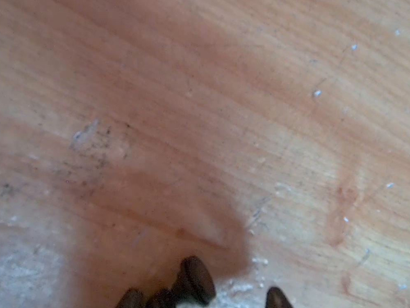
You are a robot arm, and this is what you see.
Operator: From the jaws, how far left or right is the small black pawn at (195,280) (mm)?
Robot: left 2 millimeters
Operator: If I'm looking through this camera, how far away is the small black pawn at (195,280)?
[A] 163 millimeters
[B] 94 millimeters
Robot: B
